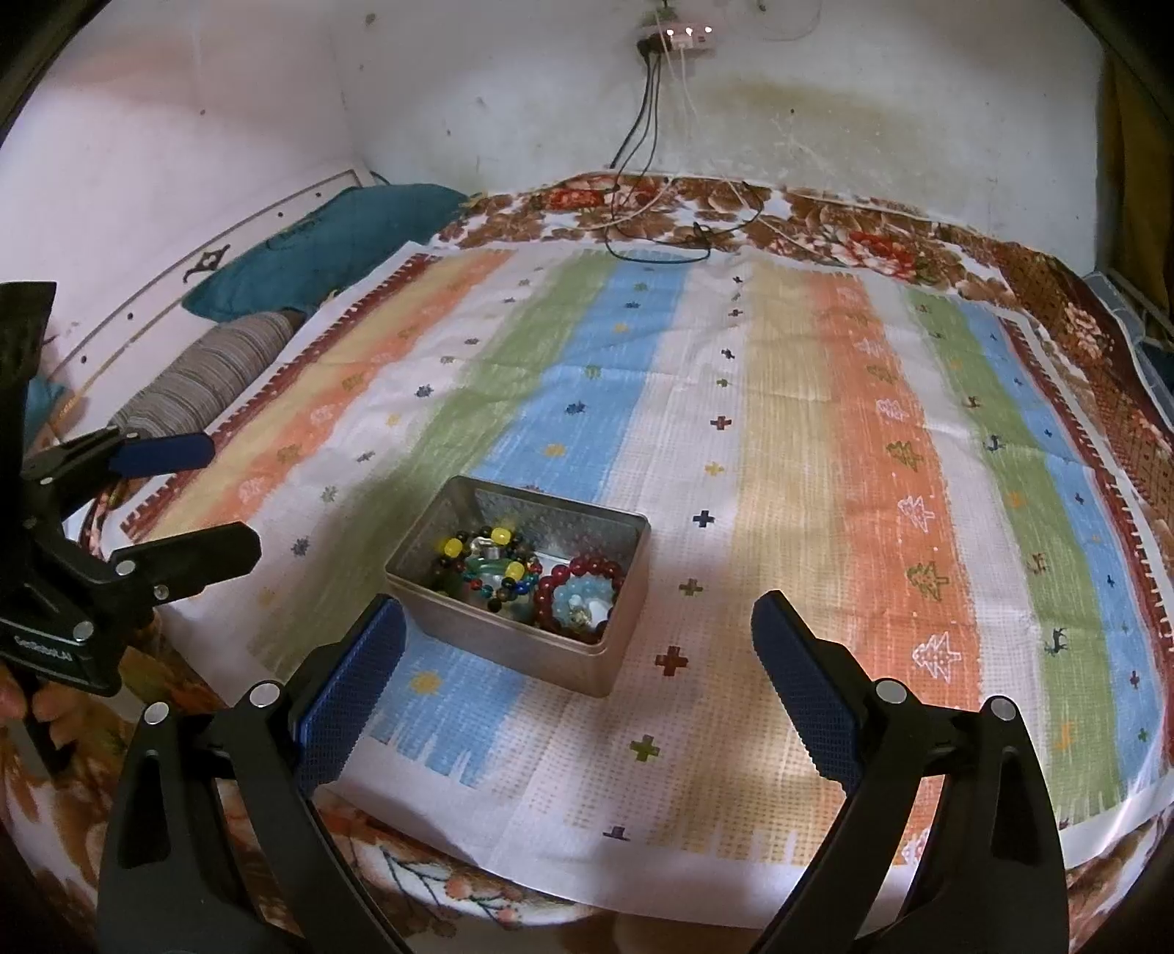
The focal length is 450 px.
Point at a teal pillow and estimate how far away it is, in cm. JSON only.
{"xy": [323, 253], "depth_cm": 72.7}
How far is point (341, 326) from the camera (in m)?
0.681
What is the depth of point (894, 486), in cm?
32.9
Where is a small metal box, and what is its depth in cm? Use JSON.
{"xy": [560, 528], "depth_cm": 29.7}
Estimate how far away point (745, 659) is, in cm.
24.9
